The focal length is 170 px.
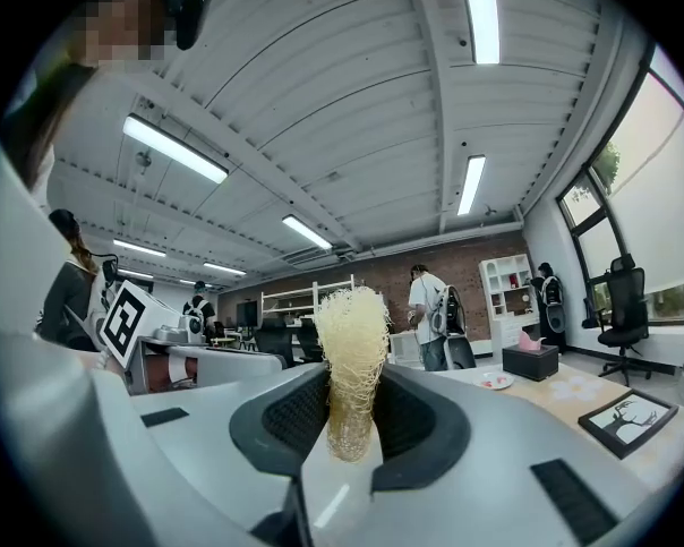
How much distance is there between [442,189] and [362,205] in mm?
1276

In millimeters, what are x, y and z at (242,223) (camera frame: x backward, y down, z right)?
(-2957, -947, -1873)

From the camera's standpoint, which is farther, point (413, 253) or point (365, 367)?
point (413, 253)

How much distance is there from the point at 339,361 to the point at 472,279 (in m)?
4.008

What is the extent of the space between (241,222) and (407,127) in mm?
3007

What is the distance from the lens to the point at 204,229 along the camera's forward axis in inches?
106.94

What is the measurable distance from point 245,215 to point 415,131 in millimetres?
2834

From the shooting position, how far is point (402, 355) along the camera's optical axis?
204.5cm

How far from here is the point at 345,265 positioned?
14.625ft

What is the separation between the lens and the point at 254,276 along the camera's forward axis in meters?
4.773

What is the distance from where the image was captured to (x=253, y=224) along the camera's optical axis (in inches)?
119.76

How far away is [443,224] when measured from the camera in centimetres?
310.0

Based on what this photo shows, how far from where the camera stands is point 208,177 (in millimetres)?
1464

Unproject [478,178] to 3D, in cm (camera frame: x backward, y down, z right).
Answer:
(-159.8, -118.9, 165.2)

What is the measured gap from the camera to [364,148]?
173.8 cm

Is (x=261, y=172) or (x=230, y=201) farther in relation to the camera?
(x=230, y=201)

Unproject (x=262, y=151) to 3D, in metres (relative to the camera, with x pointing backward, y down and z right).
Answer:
(-1.657, -1.409, -0.928)

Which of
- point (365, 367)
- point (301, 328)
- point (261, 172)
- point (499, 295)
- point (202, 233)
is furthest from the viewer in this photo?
point (202, 233)

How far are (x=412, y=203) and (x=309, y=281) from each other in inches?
131.07

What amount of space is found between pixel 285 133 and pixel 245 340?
15.848 ft

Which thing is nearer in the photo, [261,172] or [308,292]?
[261,172]

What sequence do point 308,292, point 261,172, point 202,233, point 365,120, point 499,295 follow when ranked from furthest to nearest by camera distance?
point 308,292 → point 202,233 → point 499,295 → point 261,172 → point 365,120

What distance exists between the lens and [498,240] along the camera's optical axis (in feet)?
9.407
